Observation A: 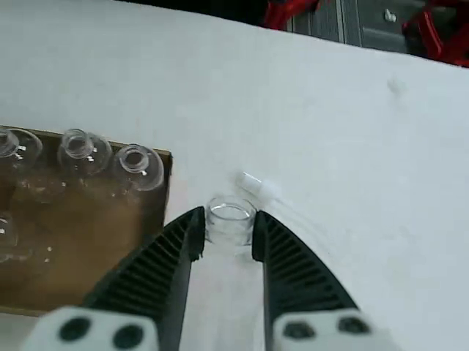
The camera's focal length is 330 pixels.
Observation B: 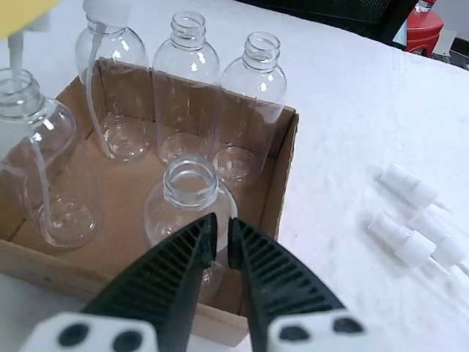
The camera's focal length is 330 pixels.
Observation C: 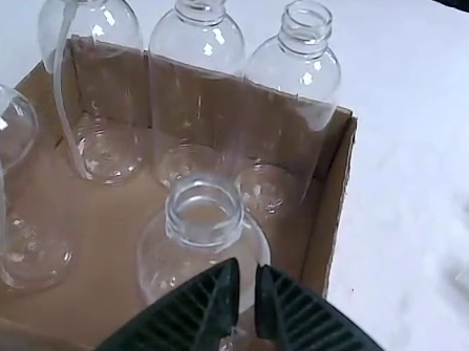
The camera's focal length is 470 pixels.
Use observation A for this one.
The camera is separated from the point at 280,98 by 17.3 inches.
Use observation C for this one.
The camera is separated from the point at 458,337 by 9.0 inches.
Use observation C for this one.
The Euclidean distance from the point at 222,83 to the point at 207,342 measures 5.4 inches.
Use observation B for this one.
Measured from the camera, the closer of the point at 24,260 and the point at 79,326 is the point at 79,326.
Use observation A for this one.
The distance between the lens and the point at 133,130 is 15.3 inches.
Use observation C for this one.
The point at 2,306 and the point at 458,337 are 8.7 inches apart.
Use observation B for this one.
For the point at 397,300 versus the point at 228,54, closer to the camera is the point at 397,300.
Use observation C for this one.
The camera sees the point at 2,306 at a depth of 8.8 inches.
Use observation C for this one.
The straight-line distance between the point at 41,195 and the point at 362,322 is 7.2 inches.
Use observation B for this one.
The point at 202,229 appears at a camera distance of 4.9 inches.
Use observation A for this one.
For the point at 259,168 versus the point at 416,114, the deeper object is the point at 416,114.
